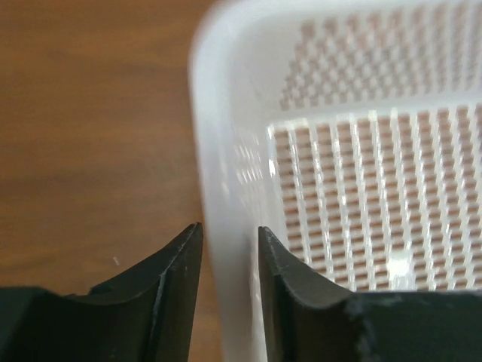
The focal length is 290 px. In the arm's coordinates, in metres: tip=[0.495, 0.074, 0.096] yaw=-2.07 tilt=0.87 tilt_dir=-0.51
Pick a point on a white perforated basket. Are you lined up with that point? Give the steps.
White perforated basket: pixel (339, 111)
Going straight down, the gripper lands at: (231, 218)
Gap right in the picture ≈ 0.080 m
Gap up in the picture ≈ 0.081 m
Picture right, in the arm's axes = (cos(yaw), sin(yaw)) = (cos(-2.07), sin(-2.07)) = (-0.479, -0.878)
Picture up, in the arm's axes = (-sin(yaw), cos(yaw)) = (0.878, -0.479)
Move = gap right · picture right + gap up · picture up = 0.080 · (-0.479, -0.878) + 0.081 · (0.878, -0.479) = (0.033, -0.109) m
Goal = tip + move = (0.495, 0.074) + (0.033, -0.109) = (0.528, -0.035) m
Distance to move = √(0.033² + (-0.109)²) = 0.114 m
Lined up (within 0.02 m)? 0.114 ≥ 0.02, so no
